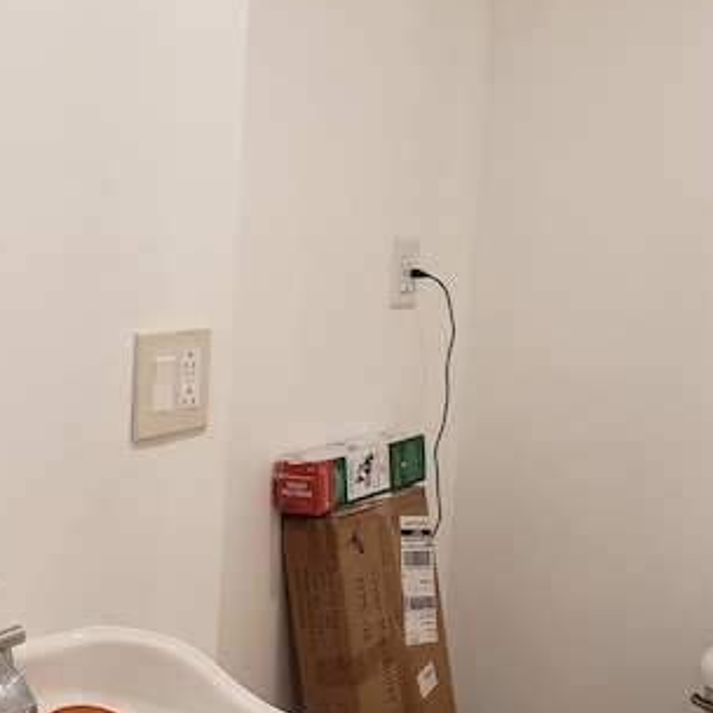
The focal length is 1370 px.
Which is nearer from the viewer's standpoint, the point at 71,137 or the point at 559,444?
the point at 71,137

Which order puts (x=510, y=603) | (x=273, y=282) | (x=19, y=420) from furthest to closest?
(x=510, y=603) → (x=273, y=282) → (x=19, y=420)

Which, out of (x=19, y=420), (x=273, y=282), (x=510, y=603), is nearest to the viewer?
(x=19, y=420)

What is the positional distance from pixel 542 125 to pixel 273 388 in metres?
0.71

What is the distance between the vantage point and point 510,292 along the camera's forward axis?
2484 mm

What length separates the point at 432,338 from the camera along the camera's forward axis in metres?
2.46

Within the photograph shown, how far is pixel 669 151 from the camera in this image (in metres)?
2.30

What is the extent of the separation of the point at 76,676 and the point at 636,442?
1.22 m

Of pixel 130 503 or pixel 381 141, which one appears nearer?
pixel 130 503

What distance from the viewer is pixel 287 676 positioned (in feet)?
7.37

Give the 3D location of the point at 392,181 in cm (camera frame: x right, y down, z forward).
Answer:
(6, -29, 231)

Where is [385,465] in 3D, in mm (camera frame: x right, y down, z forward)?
(48, 180, 2264)

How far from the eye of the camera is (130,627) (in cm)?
157

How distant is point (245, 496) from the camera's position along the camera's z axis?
6.85 ft

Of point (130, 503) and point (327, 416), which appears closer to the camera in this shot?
point (130, 503)

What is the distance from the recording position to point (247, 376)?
207 centimetres

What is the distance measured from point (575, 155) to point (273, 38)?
63 centimetres

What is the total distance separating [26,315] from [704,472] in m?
1.31

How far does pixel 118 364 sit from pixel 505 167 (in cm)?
115

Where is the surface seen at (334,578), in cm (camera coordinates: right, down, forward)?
(-3, 35, 214)

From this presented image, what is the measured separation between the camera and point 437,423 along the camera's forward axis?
2508 mm

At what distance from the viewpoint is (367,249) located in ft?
7.48

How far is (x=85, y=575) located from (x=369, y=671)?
775 mm
